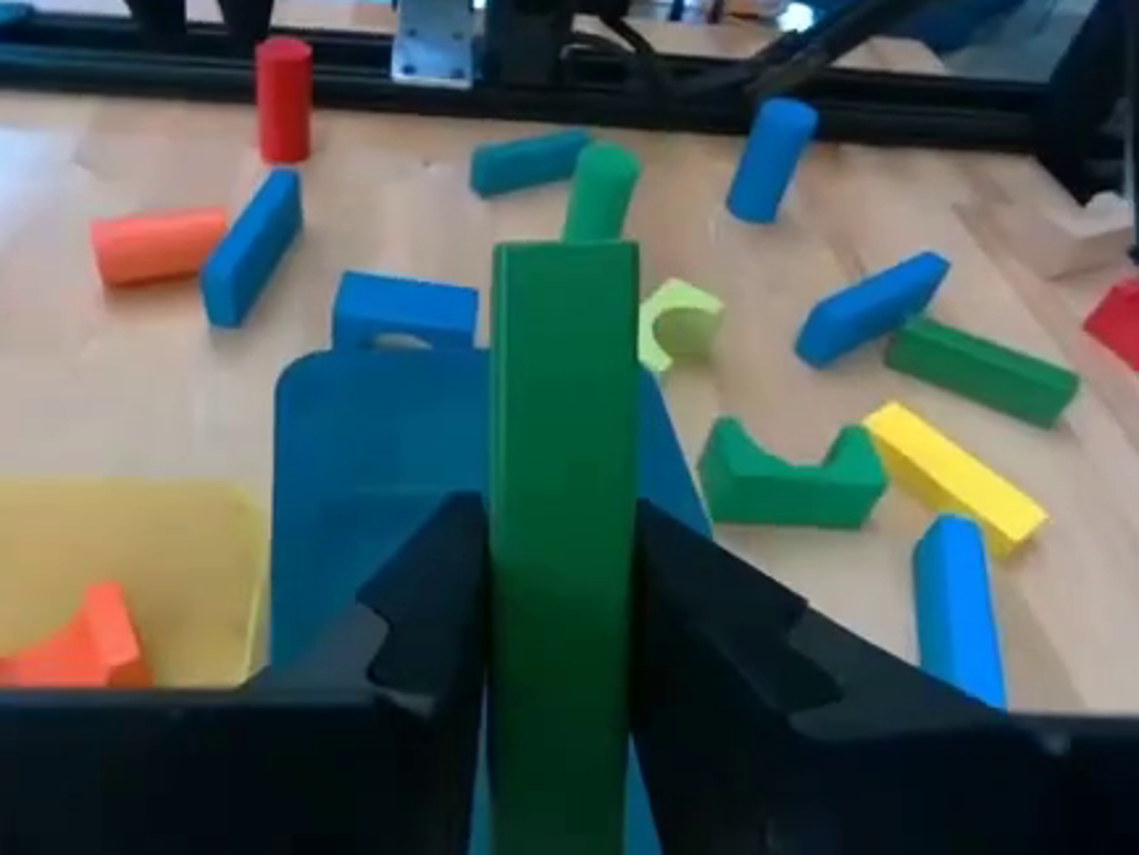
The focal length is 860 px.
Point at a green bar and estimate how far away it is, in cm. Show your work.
Position in the image: (564, 285)
Opposite edges: (490, 548), (630, 548)
Size in the image = 630 − 490 = 140 px
Real size ≈ 1.4 cm
Distance = focal length × real size ÷ size in the image = 860 × 1.4 ÷ 140 = 8.6 cm
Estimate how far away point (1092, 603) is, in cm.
31.6
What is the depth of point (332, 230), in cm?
44.3
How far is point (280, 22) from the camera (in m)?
0.598
